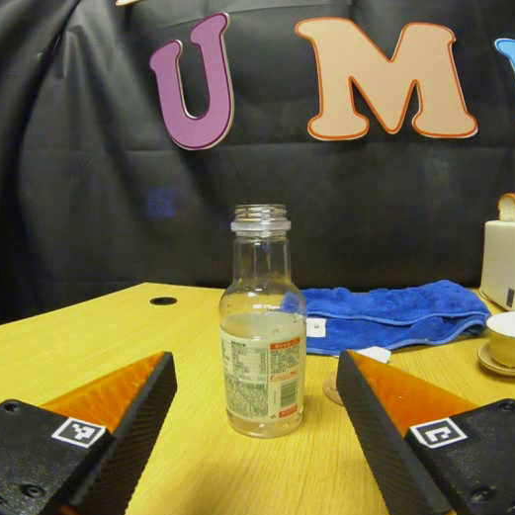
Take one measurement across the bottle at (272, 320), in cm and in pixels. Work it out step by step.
True size ≈ 5.7 cm
Edges: (220, 323), (306, 319)
Size in the image = sqrt((306 - 220)^2 + (323 - 319)^2) = 86 px
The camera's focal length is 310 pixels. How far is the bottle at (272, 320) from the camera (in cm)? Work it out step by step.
Distance = focal length * true size / size in the image = 310 * 5.7 / 86 = 20.5 cm
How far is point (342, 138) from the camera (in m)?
0.590
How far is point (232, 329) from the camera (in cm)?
19.6
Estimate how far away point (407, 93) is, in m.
0.541
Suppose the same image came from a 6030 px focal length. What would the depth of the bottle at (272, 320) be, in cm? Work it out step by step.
Distance = focal length * true size / size in the image = 6030 * 5.7 / 86 = 399.7 cm
